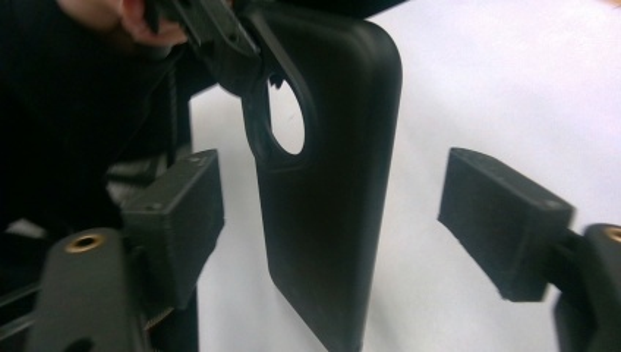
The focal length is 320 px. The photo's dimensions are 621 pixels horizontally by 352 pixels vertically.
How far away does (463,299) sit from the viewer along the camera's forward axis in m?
0.207

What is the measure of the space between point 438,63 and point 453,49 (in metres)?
0.031

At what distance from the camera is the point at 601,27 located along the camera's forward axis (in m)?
0.323

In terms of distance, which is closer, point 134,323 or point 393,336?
point 134,323

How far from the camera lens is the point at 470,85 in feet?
1.078

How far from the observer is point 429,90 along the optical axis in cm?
34.3

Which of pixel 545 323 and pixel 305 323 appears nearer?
pixel 545 323

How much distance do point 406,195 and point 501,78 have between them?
0.556 ft

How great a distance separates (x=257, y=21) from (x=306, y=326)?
0.659 feet

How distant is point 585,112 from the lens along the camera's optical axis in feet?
0.879

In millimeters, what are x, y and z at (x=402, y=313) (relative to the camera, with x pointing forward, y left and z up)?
(214, -62, -93)

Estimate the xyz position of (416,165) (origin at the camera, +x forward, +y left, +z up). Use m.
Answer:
(0.287, -0.096, 0.010)

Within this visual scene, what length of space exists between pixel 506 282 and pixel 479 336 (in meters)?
0.146

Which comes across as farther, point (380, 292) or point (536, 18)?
point (536, 18)

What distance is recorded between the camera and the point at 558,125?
26.7cm

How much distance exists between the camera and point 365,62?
0.083 m

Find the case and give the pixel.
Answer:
[330,184]

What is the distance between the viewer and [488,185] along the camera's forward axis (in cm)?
8.2
